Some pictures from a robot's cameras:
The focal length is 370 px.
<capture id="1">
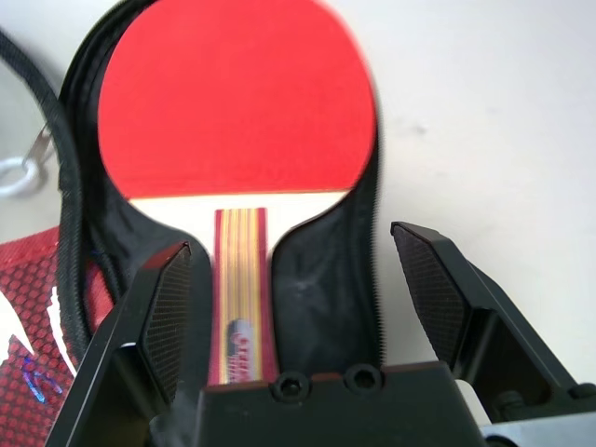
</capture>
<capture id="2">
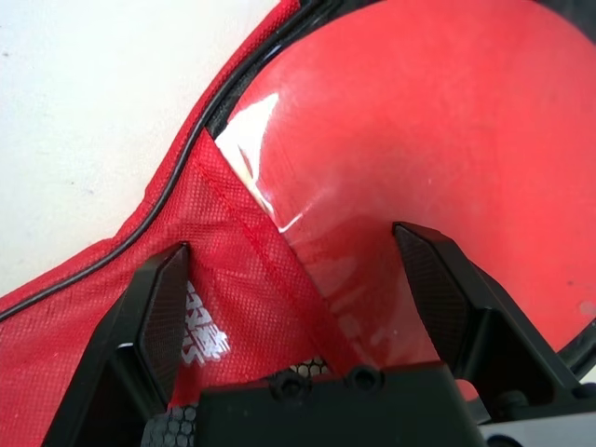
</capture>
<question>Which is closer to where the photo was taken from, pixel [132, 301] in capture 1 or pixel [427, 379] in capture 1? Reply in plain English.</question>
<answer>Between pixel [427, 379] in capture 1 and pixel [132, 301] in capture 1, the nearer to the camera turns out to be pixel [427, 379] in capture 1.</answer>
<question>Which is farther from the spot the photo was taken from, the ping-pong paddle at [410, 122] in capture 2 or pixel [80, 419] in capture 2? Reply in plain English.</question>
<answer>From the camera's viewpoint, the farther of the ping-pong paddle at [410, 122] in capture 2 and pixel [80, 419] in capture 2 is the ping-pong paddle at [410, 122] in capture 2.</answer>
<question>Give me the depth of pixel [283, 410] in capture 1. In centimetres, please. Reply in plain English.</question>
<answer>The distance from the camera to pixel [283, 410] in capture 1 is 5.9 cm.</answer>
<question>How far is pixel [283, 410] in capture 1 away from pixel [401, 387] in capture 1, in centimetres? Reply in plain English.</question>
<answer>Measured in 3D, the distance from pixel [283, 410] in capture 1 to pixel [401, 387] in capture 1 is 2.0 cm.</answer>
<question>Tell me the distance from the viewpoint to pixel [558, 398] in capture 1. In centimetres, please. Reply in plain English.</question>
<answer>Along the camera's viewing axis, pixel [558, 398] in capture 1 is 6.4 cm out.</answer>
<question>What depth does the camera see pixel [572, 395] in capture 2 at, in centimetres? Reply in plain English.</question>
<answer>The camera's distance to pixel [572, 395] in capture 2 comes out to 6.5 cm.</answer>
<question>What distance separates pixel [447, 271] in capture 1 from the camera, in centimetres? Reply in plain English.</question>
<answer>The distance from the camera to pixel [447, 271] in capture 1 is 9.3 cm.</answer>
